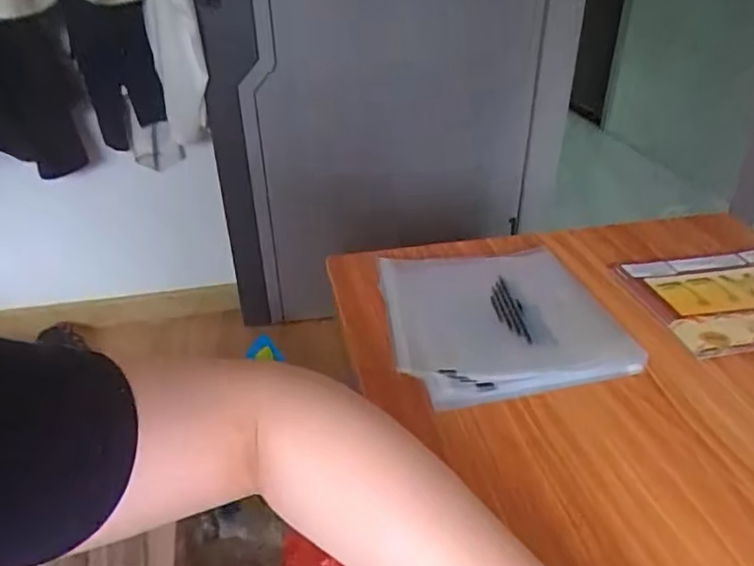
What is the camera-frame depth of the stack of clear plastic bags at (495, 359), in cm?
56.9
